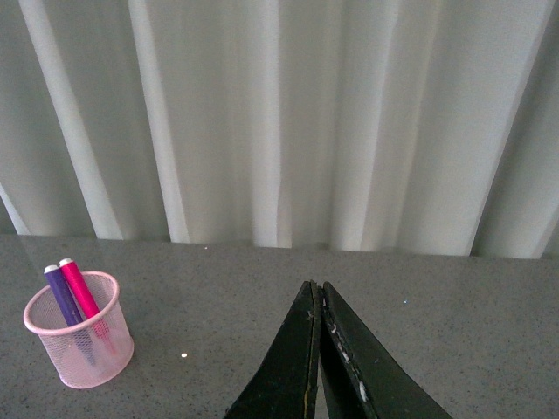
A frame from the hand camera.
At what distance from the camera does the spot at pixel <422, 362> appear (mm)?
That's 411 mm.
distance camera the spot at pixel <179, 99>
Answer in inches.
I'd estimate 19.8 in.
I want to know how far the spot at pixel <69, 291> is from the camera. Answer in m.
Roughly 0.381 m from the viewpoint.
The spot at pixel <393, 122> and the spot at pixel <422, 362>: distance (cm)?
About 32.6 cm apart.
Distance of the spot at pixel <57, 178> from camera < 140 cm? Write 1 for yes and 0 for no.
1
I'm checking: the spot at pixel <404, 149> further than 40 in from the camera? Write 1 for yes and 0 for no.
0
